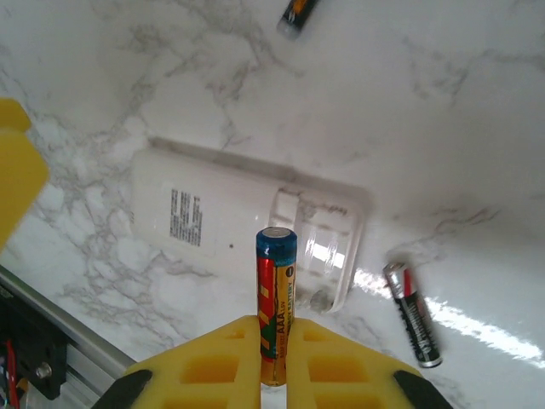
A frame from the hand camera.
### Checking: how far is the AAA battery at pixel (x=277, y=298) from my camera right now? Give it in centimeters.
8.5 cm.

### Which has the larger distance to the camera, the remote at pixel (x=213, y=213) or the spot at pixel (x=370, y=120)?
The remote at pixel (x=213, y=213).

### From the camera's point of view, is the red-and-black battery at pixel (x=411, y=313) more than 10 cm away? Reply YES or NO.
YES.

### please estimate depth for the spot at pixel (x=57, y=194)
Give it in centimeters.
24.8 cm.

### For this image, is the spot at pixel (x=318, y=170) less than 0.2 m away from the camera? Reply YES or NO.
YES.

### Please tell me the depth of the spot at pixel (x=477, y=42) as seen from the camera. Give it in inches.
4.5 in.

